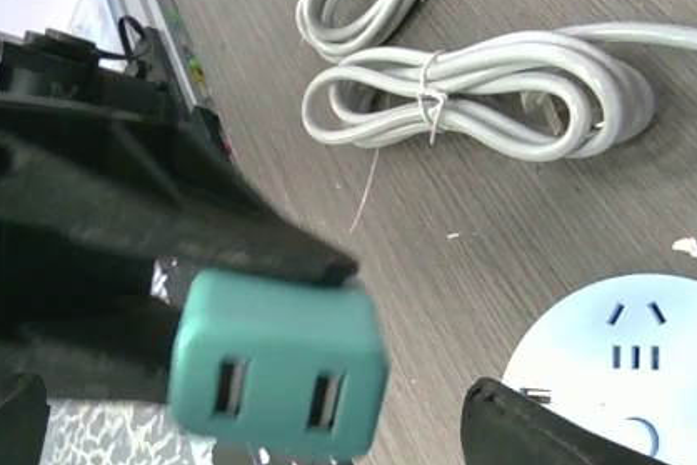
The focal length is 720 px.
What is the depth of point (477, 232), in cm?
32.5
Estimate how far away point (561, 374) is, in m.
0.252
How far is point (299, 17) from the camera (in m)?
0.408
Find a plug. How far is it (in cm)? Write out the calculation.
Position in the image: (279, 369)
Edge pixels: (173, 354), (387, 375)
Span in pixels = √((387 - 173)² + (375 - 354)²) = 215 px
Actual span ≈ 3.9 cm
Depth = focal length · actual span / span in pixels = 720 · 3.9 / 215 = 13.1 cm
